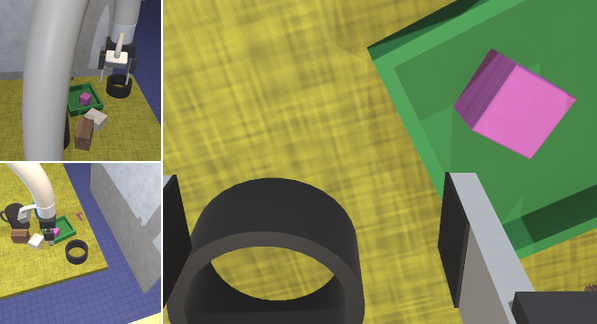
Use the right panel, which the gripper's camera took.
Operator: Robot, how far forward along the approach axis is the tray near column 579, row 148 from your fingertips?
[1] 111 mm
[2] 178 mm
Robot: 1
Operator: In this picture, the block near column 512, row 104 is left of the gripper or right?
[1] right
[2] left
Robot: 1
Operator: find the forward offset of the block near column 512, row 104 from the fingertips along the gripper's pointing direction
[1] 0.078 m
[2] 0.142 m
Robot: 1
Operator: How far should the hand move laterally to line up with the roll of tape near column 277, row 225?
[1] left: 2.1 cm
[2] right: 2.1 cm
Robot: 1
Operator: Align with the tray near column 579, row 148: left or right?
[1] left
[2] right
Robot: 2
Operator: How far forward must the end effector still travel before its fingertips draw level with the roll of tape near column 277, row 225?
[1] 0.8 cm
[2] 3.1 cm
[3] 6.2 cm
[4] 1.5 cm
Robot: 3
